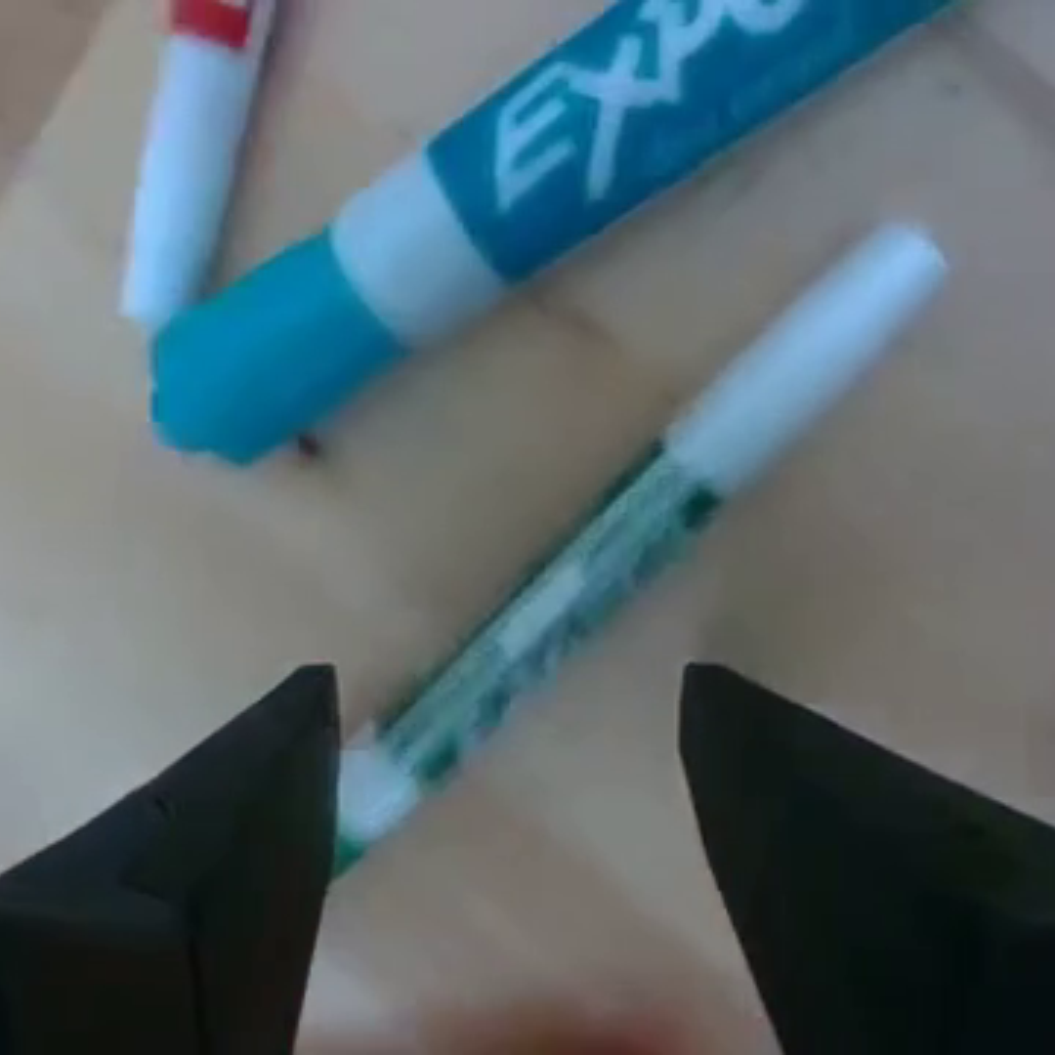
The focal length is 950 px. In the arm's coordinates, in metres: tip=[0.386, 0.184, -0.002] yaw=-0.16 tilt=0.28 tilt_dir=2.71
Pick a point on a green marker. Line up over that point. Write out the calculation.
Green marker: at (637, 572)
Going straight down, the gripper lands at: (511, 693)
Gap right in the picture ≈ 0.013 m
Gap up in the picture ≈ 0.015 m
Picture right, in the arm's axes = (cos(yaw), sin(yaw)) = (cos(-0.16), sin(-0.16)) = (0.987, -0.159)
Picture up, in the arm's axes = (-sin(yaw), cos(yaw)) = (0.159, 0.987)
Move = gap right * picture right + gap up * picture up = 0.013 * (0.987, -0.159) + 0.015 * (0.159, 0.987) = (0.015, 0.013) m
Target = tip + move = (0.386, 0.184) + (0.015, 0.013) = (0.401, 0.197) m
Distance to move = sqrt(0.015^2 + 0.013^2) = 0.01985 m
Lined up to begin with (within 0.02 m)? 0.01985 < 0.02, so yes
